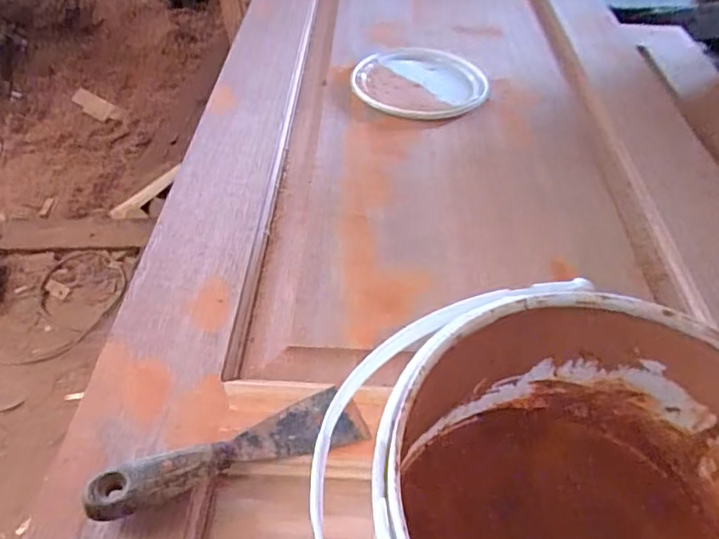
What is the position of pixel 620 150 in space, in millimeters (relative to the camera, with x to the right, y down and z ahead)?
(308, -140, 676)

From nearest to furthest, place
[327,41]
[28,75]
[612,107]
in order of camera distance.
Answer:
[612,107]
[327,41]
[28,75]

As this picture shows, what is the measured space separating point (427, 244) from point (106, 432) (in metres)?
0.324

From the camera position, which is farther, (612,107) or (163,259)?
(612,107)

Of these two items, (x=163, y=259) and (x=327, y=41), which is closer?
(x=163, y=259)

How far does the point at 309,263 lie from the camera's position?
55.0 centimetres

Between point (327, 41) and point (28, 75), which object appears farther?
point (28, 75)

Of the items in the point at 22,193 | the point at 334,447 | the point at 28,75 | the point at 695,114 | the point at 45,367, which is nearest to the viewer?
the point at 334,447

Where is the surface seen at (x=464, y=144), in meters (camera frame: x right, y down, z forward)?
(0.126, -0.150, 0.686)

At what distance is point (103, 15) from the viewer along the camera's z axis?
2.422 meters

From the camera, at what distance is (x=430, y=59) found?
823mm

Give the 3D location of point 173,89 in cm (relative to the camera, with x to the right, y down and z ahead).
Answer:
(-73.5, -71.1, 226.0)

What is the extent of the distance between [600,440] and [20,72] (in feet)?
8.925

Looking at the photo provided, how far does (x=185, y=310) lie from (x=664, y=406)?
363 millimetres

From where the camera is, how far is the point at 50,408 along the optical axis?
156.0cm

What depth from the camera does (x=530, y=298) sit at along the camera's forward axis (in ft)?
0.834

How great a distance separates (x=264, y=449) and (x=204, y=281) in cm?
17.7

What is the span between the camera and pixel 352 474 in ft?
1.304

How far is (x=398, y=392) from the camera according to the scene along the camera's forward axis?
222mm

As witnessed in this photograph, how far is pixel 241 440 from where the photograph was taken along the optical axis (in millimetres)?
393

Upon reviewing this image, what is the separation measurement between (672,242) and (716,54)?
48.09 inches

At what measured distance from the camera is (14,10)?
7.851 feet

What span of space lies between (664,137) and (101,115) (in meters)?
2.133
